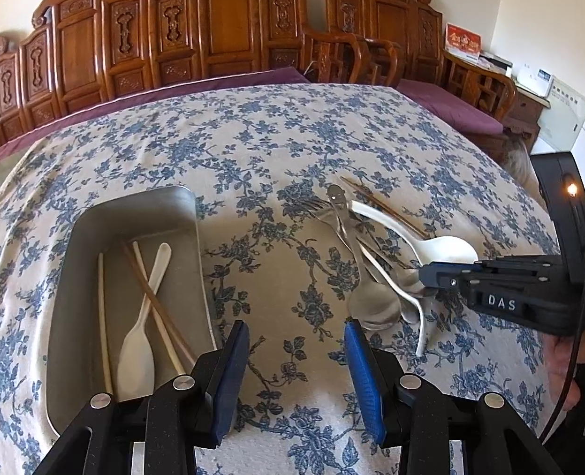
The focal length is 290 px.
For this image, is the camera closer to the blue-flowered cloth at (x=251, y=147) or not, when compared with the white spoon at (x=139, y=350)? Answer in JSON. Answer: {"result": false}
Estimate how far the white spoon at (x=139, y=350) lies from pixel (x=278, y=419) in the physical scene. Answer in centimeters. Answer in JSON. Answer: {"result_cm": 11.0}
How far away from the viewer does the grey metal tray at (x=63, y=275) sit? Answer in centimeters. Answer in JSON. Answer: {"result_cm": 17.5}
Which of pixel (x=403, y=327) and pixel (x=503, y=113) is the camera farther from? Answer in JSON. Answer: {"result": "pixel (x=503, y=113)"}
Please identify which of pixel (x=437, y=86) and pixel (x=278, y=419) is nearest the camera. Answer in JSON. Answer: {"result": "pixel (x=278, y=419)"}
